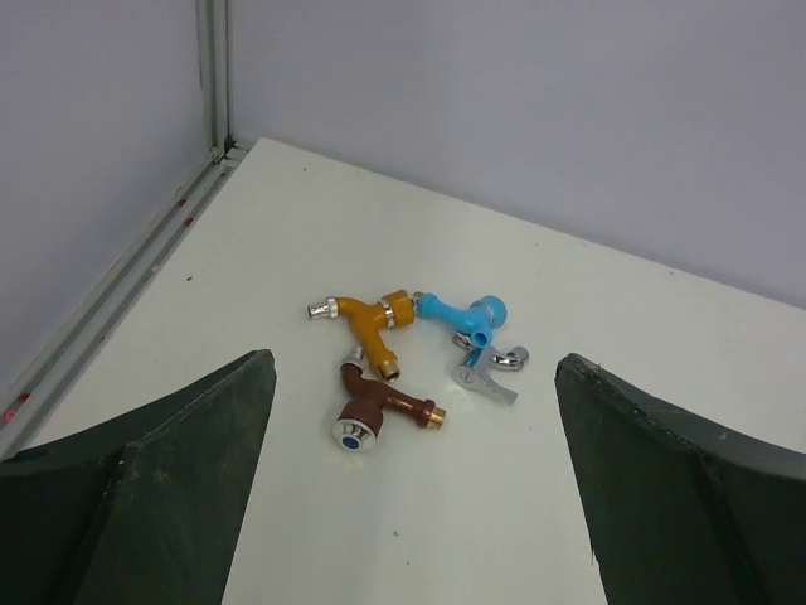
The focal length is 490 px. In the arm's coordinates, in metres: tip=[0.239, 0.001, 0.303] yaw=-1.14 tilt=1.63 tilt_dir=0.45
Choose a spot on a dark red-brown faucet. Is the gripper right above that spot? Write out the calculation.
Dark red-brown faucet: at (357, 429)
Where the gripper would land: (311, 599)
Error right in the image: about 0.017 m
Error up in the image: about 0.123 m
Image right, in the arm's axes = (cos(yaw), sin(yaw)) = (cos(-1.14), sin(-1.14)) = (0.418, -0.909)
Image up, in the arm's axes = (-sin(yaw), cos(yaw)) = (0.909, 0.418)
Move = error right * image right + error up * image up = 0.017 * (0.418, -0.909) + 0.123 * (0.909, 0.418) = (0.119, 0.036) m
New position = tip + move = (0.239, 0.001) + (0.119, 0.036) = (0.358, 0.037) m
Length of the move = sqrt(0.119^2 + 0.036^2) = 0.124 m
Lined up (within 0.02 m)? 0.124 >= 0.02, so no
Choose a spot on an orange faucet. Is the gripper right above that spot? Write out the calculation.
Orange faucet: at (393, 311)
Where the gripper would land: (311, 599)
Error right in the image: about 0.042 m
Error up in the image: about 0.258 m
Image right, in the arm's axes = (cos(yaw), sin(yaw)) = (cos(-1.14), sin(-1.14)) = (0.418, -0.909)
Image up, in the arm's axes = (-sin(yaw), cos(yaw)) = (0.909, 0.418)
Move = error right * image right + error up * image up = 0.042 * (0.418, -0.909) + 0.258 * (0.909, 0.418) = (0.252, 0.070) m
New position = tip + move = (0.239, 0.001) + (0.252, 0.070) = (0.491, 0.071) m
Length of the move = sqrt(0.252^2 + 0.070^2) = 0.262 m
Lined up (within 0.02 m)? 0.262 >= 0.02, so no
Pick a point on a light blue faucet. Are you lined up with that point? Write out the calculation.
Light blue faucet: at (485, 315)
Where the gripper would land: (311, 599)
Error right in the image: about 0.140 m
Error up in the image: about 0.266 m
Image right, in the arm's axes = (cos(yaw), sin(yaw)) = (cos(-1.14), sin(-1.14)) = (0.418, -0.909)
Image up, in the arm's axes = (-sin(yaw), cos(yaw)) = (0.909, 0.418)
Move = error right * image right + error up * image up = 0.140 * (0.418, -0.909) + 0.266 * (0.909, 0.418) = (0.300, -0.016) m
New position = tip + move = (0.239, 0.001) + (0.300, -0.016) = (0.539, -0.015) m
Length of the move = sqrt(0.300^2 + (-0.016)^2) = 0.300 m
Lined up (within 0.02 m)? 0.300 >= 0.02, so no
